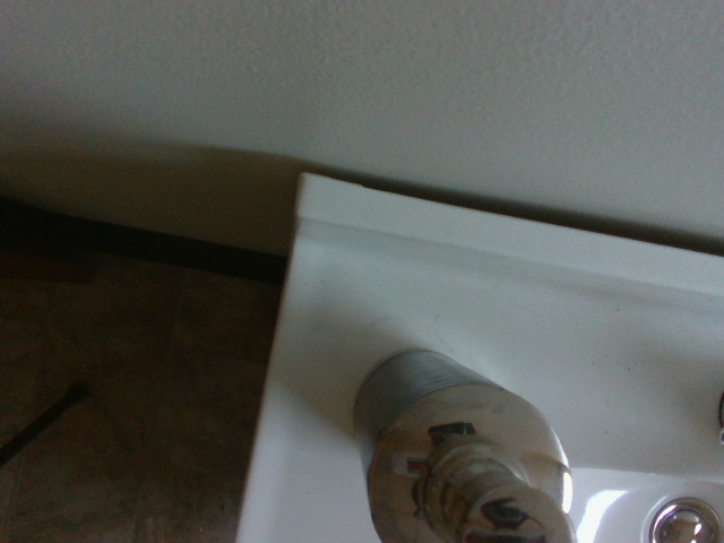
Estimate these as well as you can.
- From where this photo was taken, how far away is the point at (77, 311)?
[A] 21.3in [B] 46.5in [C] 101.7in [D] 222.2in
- [B]
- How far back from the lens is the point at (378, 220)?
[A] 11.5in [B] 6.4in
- [A]
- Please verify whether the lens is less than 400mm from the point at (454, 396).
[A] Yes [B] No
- [A]
